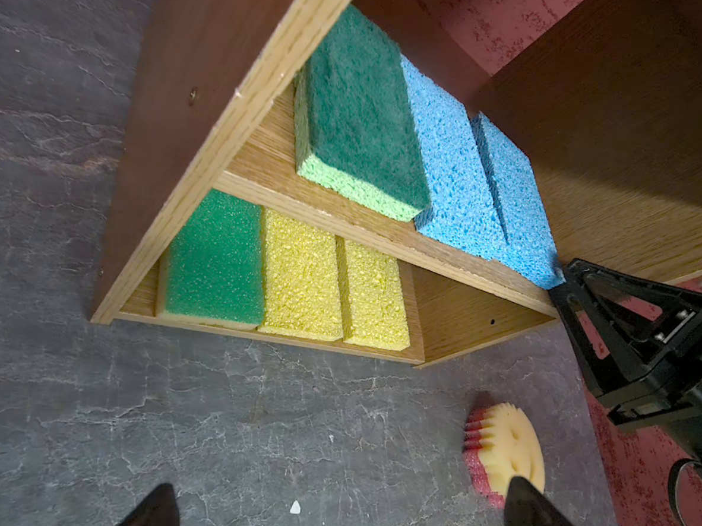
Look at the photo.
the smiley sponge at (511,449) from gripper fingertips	41.5 centimetres
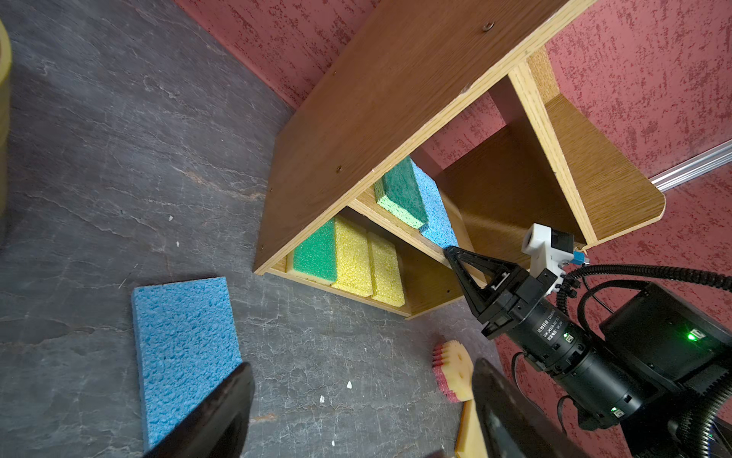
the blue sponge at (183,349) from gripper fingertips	21.3 centimetres
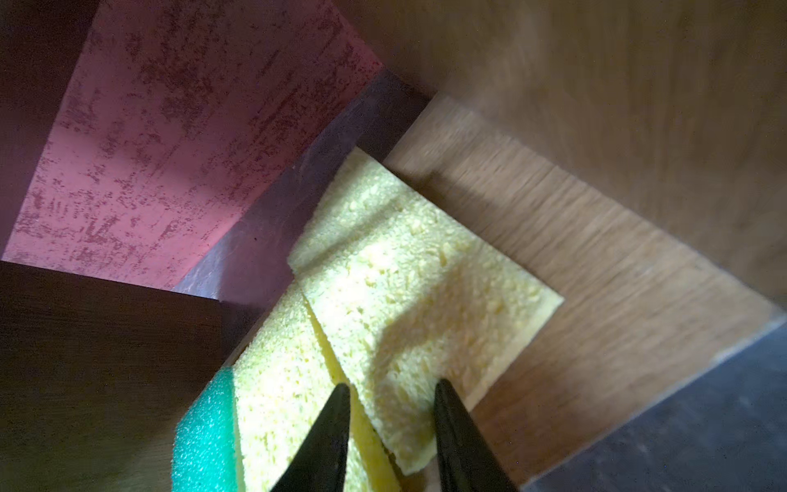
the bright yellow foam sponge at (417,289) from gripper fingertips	3.7 centimetres
